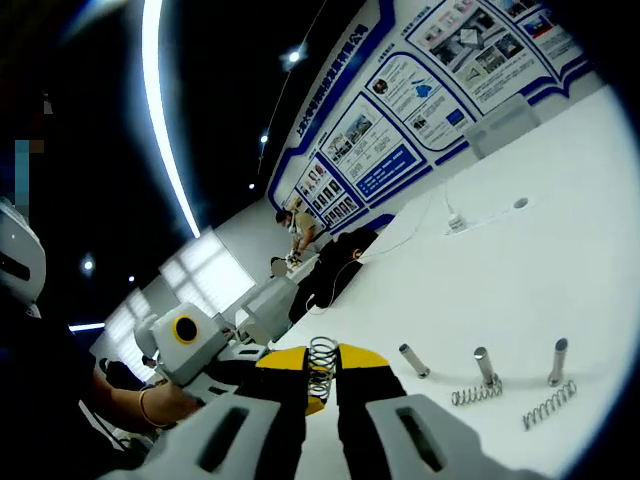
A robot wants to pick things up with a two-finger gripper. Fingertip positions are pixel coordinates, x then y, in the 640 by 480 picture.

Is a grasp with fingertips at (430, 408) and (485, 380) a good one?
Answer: Yes

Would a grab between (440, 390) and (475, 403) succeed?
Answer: Yes

